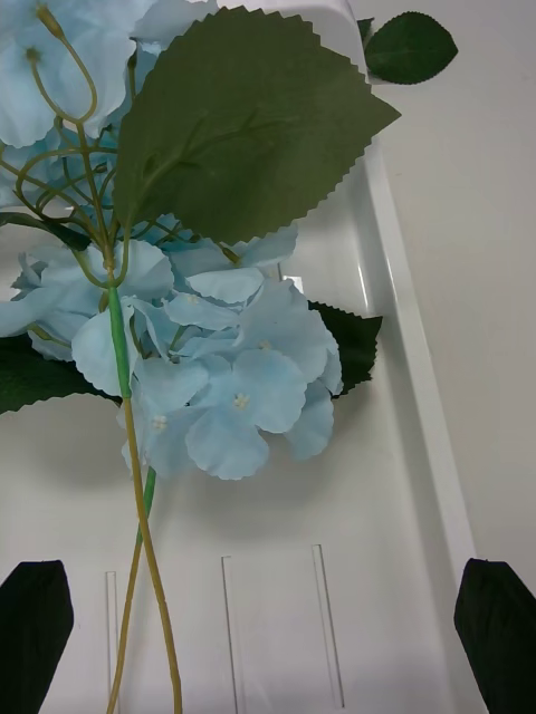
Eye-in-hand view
### how about the spot at (219, 597), is it farther than 10 centimeters from the camera
Reply YES or NO.
YES

### I need to know which of the spot at (44, 57) and the spot at (388, 394) is farther from the camera.
the spot at (388, 394)

### Can you estimate how far the spot at (331, 601) is from the spot at (388, 394)? Report lengths in centimeters.
11.3 centimeters

### Checking: how far is the spot at (258, 708) from my camera right now? Report lengths in centimeters.
20.8 centimeters

